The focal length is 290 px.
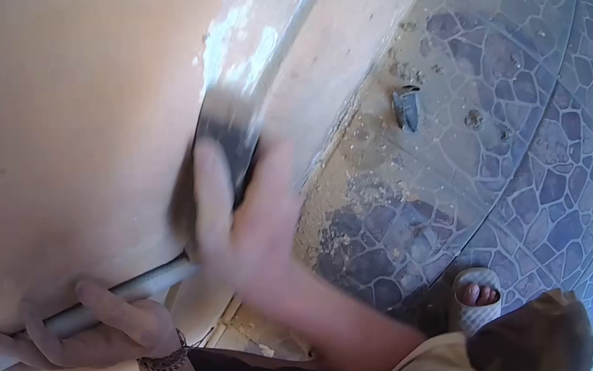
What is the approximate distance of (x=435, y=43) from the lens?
404 mm

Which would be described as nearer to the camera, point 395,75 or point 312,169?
point 395,75

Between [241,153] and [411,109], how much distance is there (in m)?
0.367

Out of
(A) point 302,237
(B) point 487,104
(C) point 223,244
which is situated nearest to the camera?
(C) point 223,244

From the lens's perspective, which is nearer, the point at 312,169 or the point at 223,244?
the point at 223,244

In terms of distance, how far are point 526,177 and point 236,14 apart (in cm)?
50.1

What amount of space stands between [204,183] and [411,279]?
0.450 m

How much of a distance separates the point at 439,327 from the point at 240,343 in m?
0.505

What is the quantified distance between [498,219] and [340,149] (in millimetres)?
320

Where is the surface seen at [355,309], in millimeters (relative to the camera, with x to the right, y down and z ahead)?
(58, 116, 247)

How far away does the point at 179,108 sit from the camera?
0.157 m

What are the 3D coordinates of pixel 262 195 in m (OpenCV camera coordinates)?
(-0.021, 0.006, 0.173)

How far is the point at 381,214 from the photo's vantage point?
491mm

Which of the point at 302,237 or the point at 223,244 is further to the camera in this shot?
the point at 302,237

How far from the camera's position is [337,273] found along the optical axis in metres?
0.540

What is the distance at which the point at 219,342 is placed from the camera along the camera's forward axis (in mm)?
687

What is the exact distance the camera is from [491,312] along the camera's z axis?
0.384 meters

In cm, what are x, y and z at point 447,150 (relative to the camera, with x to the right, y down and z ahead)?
(25.5, -5.9, 42.7)

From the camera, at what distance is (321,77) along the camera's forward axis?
0.310 metres

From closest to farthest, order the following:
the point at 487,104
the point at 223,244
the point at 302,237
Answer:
the point at 223,244 < the point at 487,104 < the point at 302,237

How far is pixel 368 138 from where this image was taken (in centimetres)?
47.8

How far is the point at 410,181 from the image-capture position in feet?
1.513

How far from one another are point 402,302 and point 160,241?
0.459 metres
